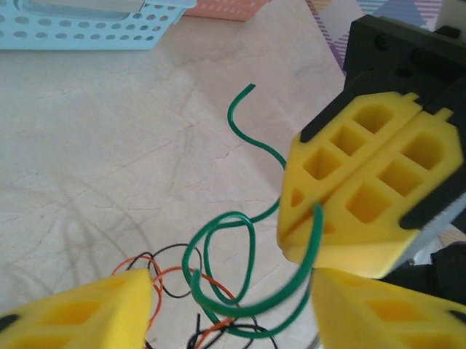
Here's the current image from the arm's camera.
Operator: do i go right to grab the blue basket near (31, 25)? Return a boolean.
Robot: false
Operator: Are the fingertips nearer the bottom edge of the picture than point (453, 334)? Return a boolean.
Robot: false
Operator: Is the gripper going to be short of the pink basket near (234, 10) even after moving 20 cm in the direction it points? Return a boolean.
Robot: true
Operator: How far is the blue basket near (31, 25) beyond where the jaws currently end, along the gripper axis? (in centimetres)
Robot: 17.1 cm
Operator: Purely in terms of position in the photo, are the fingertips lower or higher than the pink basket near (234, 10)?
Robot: lower
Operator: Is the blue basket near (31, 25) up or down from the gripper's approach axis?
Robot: up
